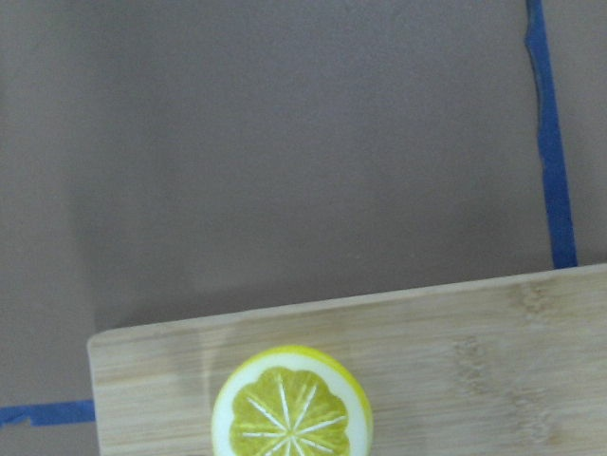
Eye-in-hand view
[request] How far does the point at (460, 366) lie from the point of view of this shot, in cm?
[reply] Around 17.2 centimetres.
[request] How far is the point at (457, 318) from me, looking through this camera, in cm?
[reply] Around 17.3 centimetres.
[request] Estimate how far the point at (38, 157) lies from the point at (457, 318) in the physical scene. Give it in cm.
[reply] Around 20.2 centimetres.
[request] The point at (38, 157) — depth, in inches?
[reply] Around 8.2 inches.
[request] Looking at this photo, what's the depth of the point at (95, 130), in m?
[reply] Around 0.206 metres.
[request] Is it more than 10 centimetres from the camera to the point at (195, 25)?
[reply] Yes.
